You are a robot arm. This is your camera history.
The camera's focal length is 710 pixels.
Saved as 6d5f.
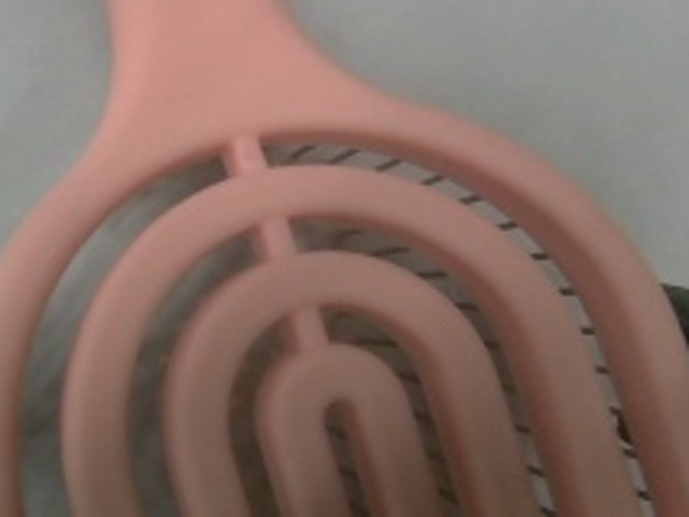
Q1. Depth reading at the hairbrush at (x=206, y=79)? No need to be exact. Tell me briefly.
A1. Estimated at 74 millimetres.

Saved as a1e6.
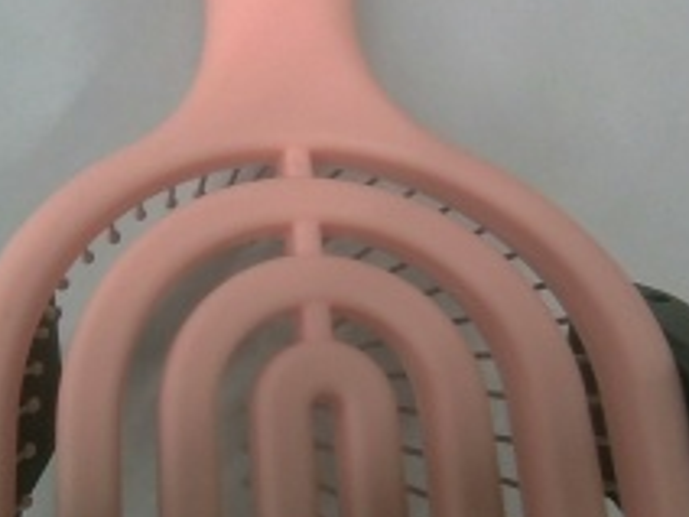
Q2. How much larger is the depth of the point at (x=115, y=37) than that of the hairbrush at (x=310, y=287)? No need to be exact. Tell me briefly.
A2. Looks like 51 millimetres.

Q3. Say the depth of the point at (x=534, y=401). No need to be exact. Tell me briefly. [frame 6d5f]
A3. Roughly 68 millimetres from the viewpoint.

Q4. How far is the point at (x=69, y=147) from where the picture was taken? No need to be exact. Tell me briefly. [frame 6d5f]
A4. Estimated at 99 millimetres.

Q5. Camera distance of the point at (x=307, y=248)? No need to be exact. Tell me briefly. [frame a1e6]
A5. Looks like 71 millimetres.

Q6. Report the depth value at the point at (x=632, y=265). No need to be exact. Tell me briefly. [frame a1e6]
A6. Around 131 millimetres.

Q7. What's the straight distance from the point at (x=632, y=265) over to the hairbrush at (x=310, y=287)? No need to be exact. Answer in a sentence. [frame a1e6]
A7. That's roughly 82 millimetres.

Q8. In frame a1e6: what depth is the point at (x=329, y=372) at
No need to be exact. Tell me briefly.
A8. Around 67 millimetres.

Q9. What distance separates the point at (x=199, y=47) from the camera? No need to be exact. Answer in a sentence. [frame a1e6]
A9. Its depth is about 122 millimetres.

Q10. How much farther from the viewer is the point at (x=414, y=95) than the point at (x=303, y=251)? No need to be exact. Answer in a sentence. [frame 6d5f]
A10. The gap is 37 millimetres.

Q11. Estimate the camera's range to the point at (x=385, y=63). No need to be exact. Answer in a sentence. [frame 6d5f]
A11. It's 108 millimetres away.

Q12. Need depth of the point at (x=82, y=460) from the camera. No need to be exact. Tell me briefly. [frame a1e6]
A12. Depth: 63 millimetres.

